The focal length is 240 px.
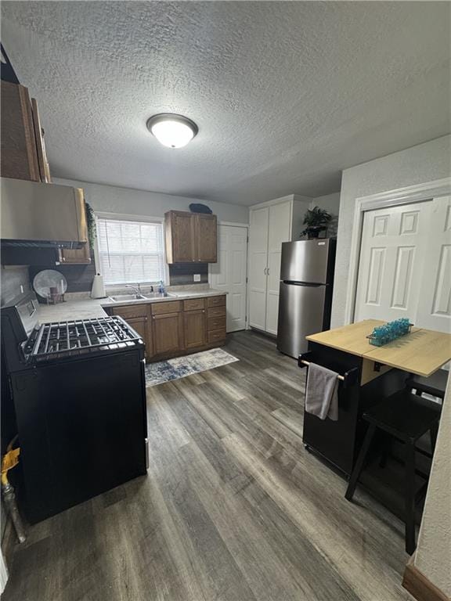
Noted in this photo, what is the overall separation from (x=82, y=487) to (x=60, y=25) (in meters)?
2.40

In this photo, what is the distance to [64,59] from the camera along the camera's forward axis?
123cm

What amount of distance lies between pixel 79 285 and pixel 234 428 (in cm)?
274

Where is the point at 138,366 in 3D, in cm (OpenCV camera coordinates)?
(-56, 43, 152)

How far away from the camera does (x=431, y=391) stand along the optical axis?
1575 millimetres

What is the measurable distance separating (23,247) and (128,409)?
5.07ft

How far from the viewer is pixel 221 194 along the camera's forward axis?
381 cm

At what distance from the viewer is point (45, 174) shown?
1.26 m

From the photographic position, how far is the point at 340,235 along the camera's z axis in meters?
2.87

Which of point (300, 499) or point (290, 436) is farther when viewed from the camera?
point (290, 436)

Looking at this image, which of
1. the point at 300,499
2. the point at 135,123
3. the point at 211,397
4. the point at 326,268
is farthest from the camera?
the point at 326,268

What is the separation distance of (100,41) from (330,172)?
2.52 meters

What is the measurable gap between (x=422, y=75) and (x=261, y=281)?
3.34 m

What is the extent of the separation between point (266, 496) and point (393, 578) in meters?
0.66

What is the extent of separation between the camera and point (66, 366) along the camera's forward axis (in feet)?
4.27

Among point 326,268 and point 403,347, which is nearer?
point 403,347

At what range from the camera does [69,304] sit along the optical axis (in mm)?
2877

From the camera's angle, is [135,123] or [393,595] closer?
[393,595]

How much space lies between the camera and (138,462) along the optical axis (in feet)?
5.23

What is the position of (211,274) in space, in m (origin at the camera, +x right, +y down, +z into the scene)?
(-0.26, -0.49, 4.42)

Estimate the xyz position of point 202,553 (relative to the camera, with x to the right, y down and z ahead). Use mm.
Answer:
(-117, 1287, 1195)

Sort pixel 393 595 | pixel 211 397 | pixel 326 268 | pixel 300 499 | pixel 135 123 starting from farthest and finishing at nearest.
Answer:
pixel 326 268 → pixel 211 397 → pixel 135 123 → pixel 300 499 → pixel 393 595

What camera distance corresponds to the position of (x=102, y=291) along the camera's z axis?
3.31 metres
